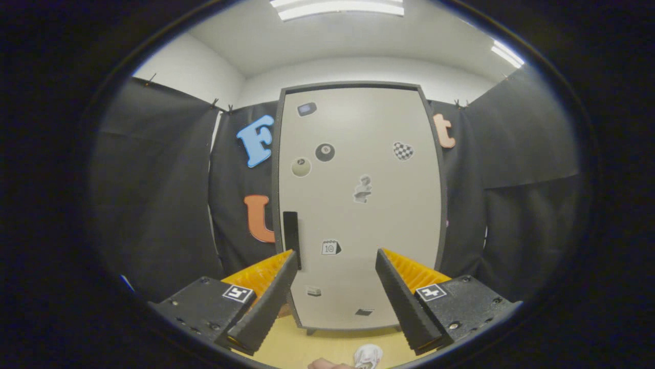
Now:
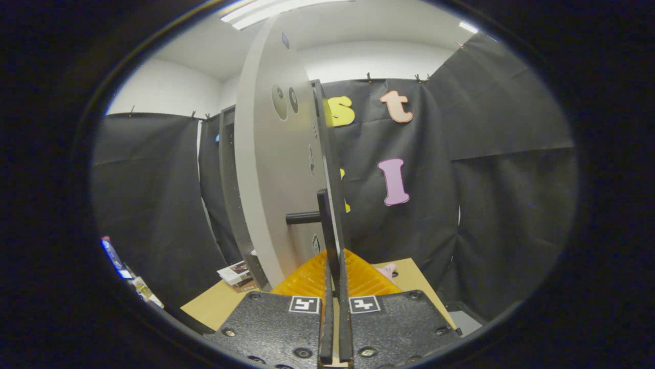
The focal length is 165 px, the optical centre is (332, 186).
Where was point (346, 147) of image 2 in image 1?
hidden
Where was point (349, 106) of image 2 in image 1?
hidden
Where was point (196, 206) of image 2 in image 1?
[200, 208]
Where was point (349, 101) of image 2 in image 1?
hidden
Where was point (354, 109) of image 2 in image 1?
hidden
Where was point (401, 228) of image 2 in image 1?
hidden
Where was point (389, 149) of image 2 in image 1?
hidden
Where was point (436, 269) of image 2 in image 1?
hidden
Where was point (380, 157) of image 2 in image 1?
hidden
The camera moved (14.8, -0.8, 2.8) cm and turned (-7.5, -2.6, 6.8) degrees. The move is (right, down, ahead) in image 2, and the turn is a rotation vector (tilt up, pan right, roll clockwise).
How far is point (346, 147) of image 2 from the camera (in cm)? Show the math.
Match in image 1: hidden, so can't triangulate
Depth by eye ≈ 97.9 cm
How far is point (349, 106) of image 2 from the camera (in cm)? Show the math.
Match in image 1: hidden, so can't triangulate
Depth by eye ≈ 95.8 cm
